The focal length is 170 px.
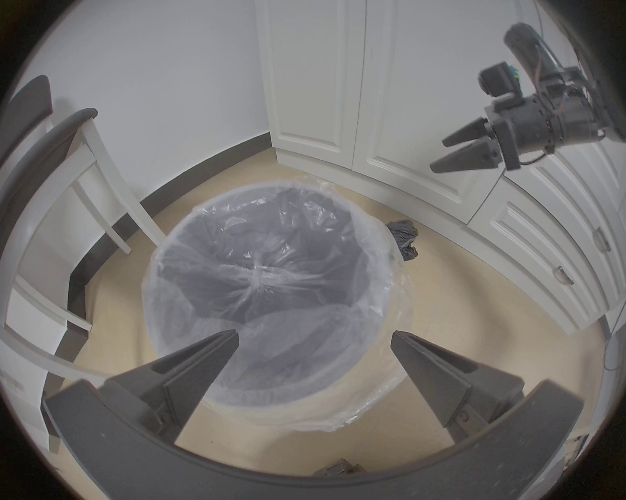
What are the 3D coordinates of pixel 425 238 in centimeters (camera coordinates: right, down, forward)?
(34.9, -3.6, 46.2)

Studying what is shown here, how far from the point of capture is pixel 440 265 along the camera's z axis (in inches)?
15.95

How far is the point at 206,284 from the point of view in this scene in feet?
0.57

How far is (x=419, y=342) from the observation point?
69 mm

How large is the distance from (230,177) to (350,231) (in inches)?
29.11

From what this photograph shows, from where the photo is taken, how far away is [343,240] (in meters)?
0.18

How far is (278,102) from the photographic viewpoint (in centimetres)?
48.9

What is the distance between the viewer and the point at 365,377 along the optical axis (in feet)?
0.86

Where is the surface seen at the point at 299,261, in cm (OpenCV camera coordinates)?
(-1.8, 1.6, 22.8)

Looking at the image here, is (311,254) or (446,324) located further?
(446,324)

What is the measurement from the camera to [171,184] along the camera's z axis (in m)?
0.56

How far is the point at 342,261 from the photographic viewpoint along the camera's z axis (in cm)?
18.7

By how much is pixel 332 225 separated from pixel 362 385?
0.30 metres

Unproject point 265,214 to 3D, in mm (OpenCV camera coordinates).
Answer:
(-62, -48, 215)

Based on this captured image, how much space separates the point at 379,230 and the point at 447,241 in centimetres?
48.3

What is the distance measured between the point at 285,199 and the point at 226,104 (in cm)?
76.4

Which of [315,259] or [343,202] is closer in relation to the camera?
[343,202]

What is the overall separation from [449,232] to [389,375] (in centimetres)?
45.2

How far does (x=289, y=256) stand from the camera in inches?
9.06

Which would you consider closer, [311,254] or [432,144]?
[311,254]

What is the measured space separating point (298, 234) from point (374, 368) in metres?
0.29

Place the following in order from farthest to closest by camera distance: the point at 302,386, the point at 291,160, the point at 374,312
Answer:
1. the point at 291,160
2. the point at 374,312
3. the point at 302,386

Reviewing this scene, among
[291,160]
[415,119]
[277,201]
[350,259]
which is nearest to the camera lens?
[350,259]
